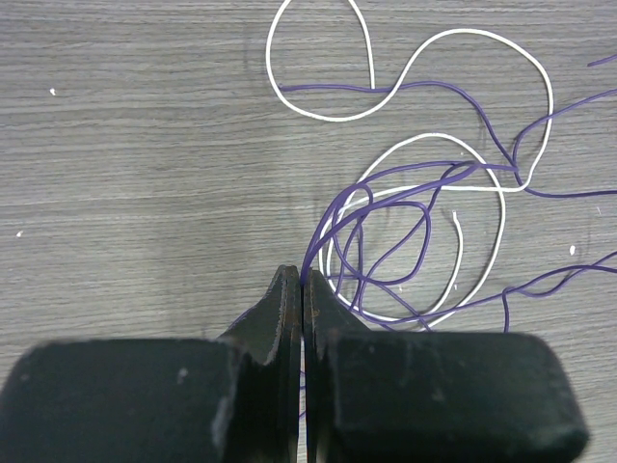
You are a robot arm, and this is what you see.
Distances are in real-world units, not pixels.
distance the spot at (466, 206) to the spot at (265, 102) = 12.8 cm
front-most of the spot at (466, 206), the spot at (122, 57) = the spot at (122, 57)
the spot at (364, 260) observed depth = 21.5 cm
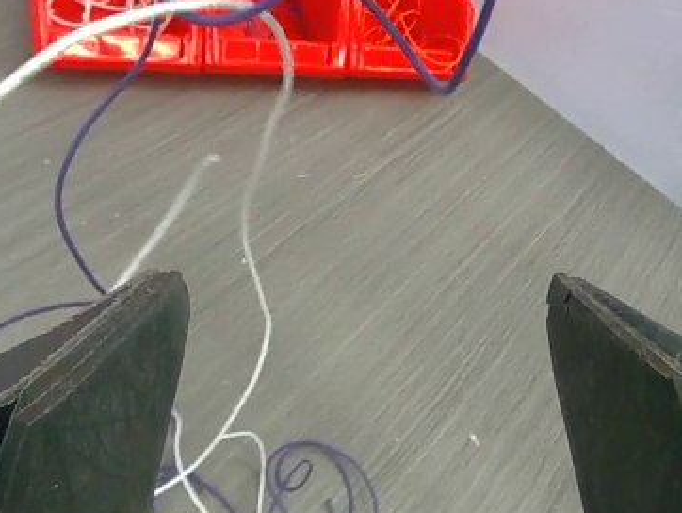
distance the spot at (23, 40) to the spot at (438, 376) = 40.3 cm
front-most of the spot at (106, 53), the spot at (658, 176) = the spot at (106, 53)
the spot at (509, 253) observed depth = 59.0 cm
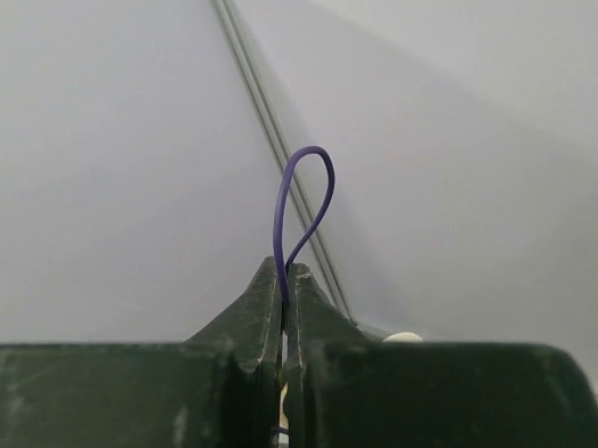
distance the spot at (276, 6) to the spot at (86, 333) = 68.5 cm
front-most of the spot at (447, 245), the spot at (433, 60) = the spot at (433, 60)
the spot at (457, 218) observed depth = 76.3 cm
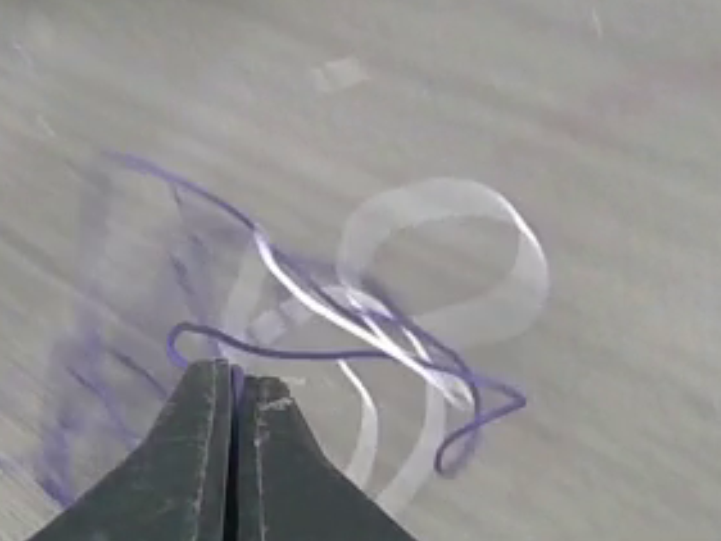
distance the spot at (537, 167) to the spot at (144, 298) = 17.7 cm
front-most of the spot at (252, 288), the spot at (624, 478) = the spot at (624, 478)
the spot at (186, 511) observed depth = 9.0 cm
